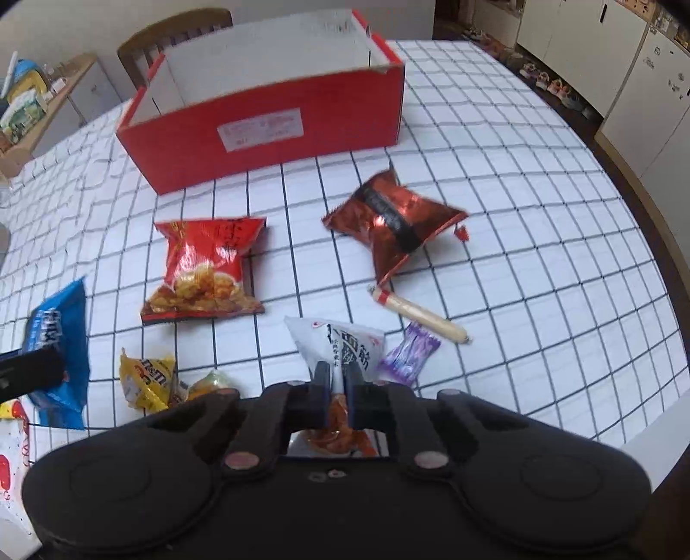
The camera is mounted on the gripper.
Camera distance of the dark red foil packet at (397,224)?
22.5 cm, roughly.

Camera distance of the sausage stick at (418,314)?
24.0 cm, roughly.

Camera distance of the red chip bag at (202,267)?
21.9 cm, roughly.

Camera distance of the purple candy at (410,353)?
23.3 cm, roughly.

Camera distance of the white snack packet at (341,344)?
14.6 cm, roughly.

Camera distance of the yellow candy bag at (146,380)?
20.3 cm, roughly.

